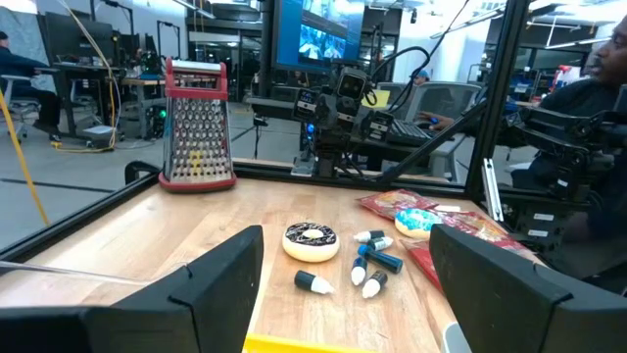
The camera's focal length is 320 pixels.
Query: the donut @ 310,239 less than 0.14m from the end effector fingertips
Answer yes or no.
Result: No.
